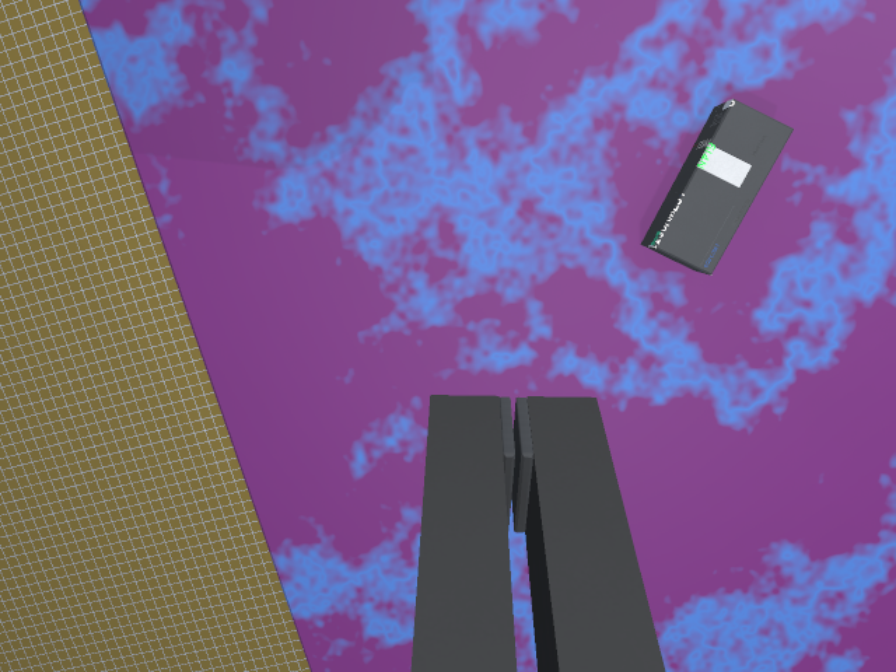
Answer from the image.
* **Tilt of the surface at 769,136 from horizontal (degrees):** 0 degrees
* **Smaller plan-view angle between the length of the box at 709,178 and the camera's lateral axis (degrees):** 65 degrees
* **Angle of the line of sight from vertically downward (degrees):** 11 degrees
